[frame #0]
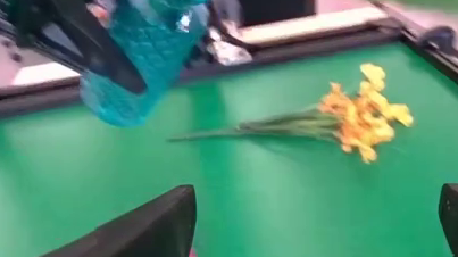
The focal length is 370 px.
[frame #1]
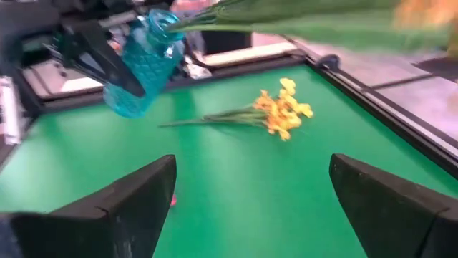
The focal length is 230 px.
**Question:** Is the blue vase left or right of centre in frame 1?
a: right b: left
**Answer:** b

